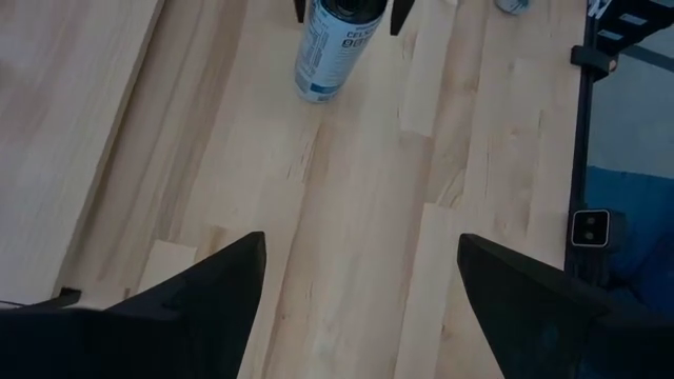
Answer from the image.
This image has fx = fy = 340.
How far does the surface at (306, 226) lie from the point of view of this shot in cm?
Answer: 37.0 cm
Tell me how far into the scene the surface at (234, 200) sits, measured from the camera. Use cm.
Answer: 36.0 cm
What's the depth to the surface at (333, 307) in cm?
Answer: 36.3 cm
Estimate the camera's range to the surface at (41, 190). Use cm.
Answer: 28.8 cm
